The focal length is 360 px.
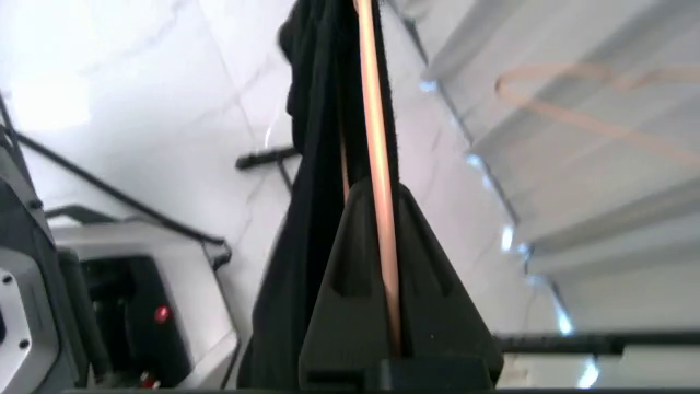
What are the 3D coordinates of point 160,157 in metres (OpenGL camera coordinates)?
(-0.575, 0.125, -1.082)

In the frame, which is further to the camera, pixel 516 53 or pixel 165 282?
pixel 516 53

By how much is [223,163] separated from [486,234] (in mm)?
1026

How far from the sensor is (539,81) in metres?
1.236

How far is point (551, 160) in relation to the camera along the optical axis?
1.298 m

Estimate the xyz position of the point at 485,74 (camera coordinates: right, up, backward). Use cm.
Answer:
(55.6, 49.8, -143.3)

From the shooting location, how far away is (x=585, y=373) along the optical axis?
1338mm

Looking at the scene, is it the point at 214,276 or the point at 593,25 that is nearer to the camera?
the point at 214,276

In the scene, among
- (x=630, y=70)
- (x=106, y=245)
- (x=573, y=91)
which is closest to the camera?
(x=106, y=245)

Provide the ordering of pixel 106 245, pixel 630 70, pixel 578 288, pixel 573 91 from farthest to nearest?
pixel 578 288, pixel 573 91, pixel 630 70, pixel 106 245

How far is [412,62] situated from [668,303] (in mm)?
1299

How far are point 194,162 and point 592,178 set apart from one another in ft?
4.297

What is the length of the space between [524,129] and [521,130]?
1.3 centimetres

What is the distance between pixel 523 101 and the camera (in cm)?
131.0

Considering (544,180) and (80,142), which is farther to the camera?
(544,180)

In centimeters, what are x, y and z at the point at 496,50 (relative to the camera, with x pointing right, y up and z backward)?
(57.1, 56.6, -135.9)

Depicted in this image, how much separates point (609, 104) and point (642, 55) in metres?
0.153

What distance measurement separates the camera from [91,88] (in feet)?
3.539

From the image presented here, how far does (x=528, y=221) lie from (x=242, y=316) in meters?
1.122

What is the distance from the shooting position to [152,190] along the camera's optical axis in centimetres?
103.7

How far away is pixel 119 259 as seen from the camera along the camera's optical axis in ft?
2.384

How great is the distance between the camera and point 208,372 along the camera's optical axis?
0.709 m

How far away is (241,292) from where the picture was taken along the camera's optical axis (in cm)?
102.6
